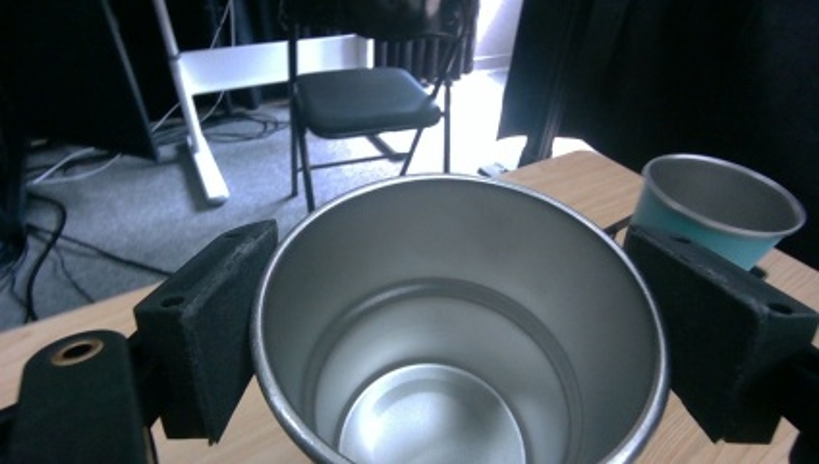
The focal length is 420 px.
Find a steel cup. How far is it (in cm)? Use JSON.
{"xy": [454, 319], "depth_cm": 11.5}
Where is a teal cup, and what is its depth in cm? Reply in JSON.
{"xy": [721, 205], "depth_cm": 28.3}
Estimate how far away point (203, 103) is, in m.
1.898
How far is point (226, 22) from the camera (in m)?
1.734
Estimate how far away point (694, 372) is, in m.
0.076
